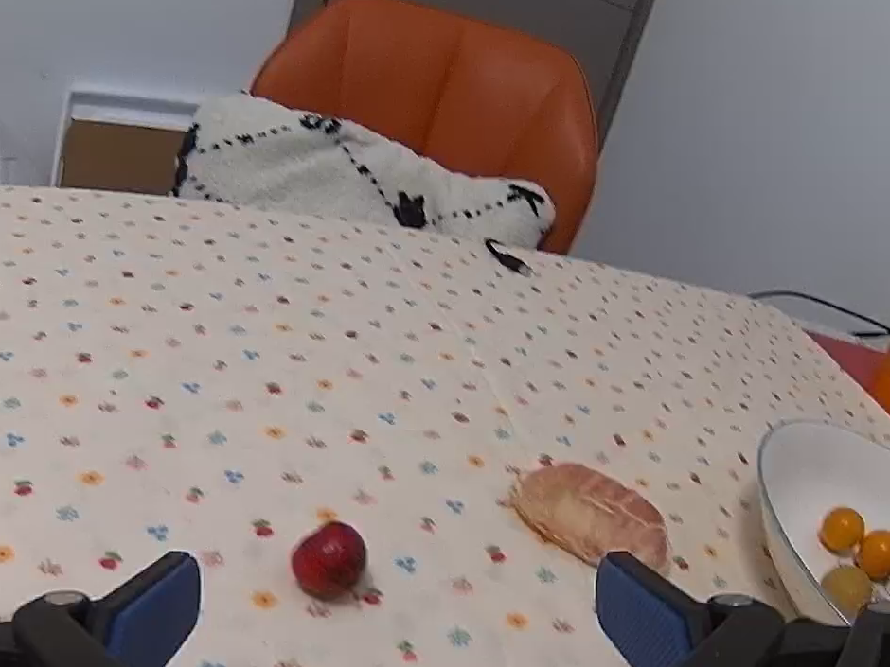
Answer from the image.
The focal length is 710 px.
the red fruit near (x=329, y=560) width across: 2.6 centimetres
